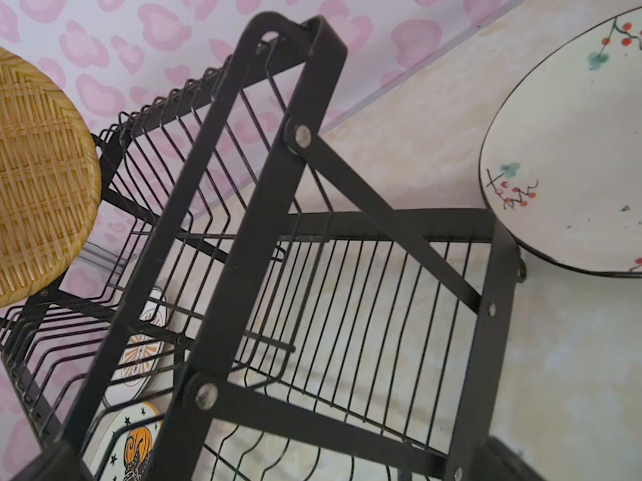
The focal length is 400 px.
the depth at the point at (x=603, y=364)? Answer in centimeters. 27.5 centimeters
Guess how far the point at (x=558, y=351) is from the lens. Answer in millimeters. 291 millimeters
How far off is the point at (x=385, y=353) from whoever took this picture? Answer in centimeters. 36.6 centimeters
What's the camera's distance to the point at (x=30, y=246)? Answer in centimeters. 28.5 centimeters
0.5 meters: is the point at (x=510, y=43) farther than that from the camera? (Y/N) N
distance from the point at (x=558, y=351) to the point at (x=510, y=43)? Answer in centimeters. 28.8 centimeters
